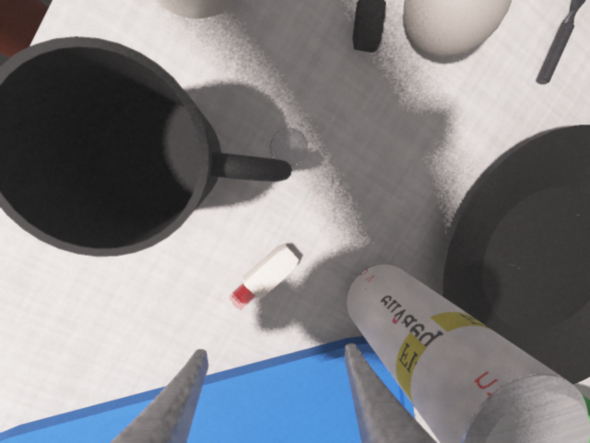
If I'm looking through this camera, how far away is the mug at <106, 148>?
about 19.0 centimeters
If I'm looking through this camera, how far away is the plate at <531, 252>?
about 25.6 centimeters
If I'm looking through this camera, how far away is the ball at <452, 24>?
about 17.0 centimeters
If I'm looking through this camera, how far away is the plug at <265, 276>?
about 21.1 centimeters
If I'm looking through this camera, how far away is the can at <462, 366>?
about 12.8 centimeters
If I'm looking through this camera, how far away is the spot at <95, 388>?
about 22.0 centimeters
